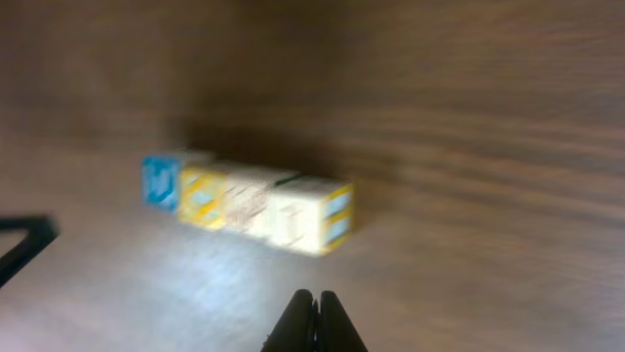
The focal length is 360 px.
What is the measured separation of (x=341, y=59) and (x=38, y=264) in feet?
1.277

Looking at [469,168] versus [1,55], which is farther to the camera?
[1,55]

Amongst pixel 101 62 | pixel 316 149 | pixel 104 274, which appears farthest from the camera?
pixel 104 274

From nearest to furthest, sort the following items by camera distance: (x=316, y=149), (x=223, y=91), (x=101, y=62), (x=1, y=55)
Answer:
1. (x=316, y=149)
2. (x=223, y=91)
3. (x=101, y=62)
4. (x=1, y=55)

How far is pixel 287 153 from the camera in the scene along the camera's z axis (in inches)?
8.21

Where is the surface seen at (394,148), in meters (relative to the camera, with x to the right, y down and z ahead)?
(0.041, -0.014, 0.179)

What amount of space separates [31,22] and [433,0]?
0.341 meters

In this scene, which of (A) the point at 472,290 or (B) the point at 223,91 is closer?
(A) the point at 472,290

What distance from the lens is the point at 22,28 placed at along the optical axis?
319mm

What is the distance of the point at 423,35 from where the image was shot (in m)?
0.164

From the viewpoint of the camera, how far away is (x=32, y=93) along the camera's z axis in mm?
327

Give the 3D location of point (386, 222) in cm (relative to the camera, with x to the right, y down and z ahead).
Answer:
(3.9, 2.4, 18.6)

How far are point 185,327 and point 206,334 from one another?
0.072 feet

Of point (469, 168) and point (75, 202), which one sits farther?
point (75, 202)

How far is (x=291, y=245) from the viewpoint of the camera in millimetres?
180

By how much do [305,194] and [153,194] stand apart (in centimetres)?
10.9

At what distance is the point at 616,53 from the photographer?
0.134 m

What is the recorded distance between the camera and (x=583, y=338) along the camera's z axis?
15.3 cm

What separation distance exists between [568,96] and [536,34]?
2.8cm

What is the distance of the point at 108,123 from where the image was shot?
0.281 metres

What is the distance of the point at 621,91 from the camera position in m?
0.135

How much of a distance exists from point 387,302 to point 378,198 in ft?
0.190

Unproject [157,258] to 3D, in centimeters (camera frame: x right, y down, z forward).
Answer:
(-12.2, 6.5, 27.9)
